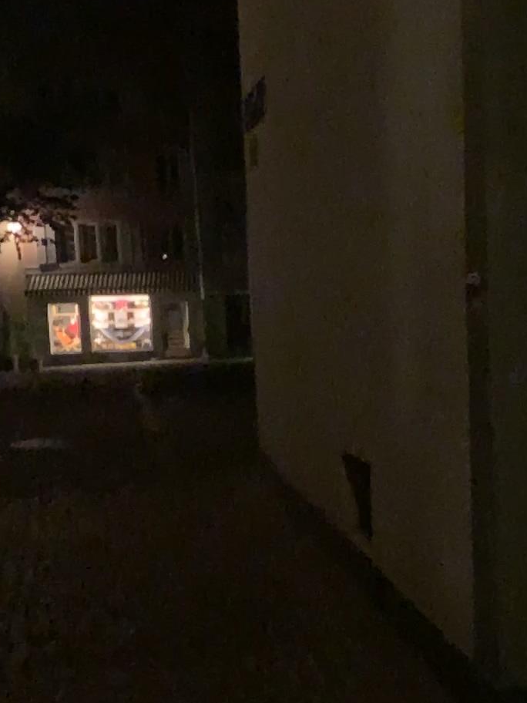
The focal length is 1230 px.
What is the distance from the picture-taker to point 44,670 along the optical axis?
4536 millimetres

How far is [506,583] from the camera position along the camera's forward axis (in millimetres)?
3686

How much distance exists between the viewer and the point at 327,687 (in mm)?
4206

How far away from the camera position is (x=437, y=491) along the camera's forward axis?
4226 mm

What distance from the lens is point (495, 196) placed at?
3676mm

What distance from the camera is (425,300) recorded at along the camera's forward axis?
4.31 metres

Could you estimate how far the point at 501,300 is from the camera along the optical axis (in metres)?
3.66

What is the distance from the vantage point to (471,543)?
3.83 meters

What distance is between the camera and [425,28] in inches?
161
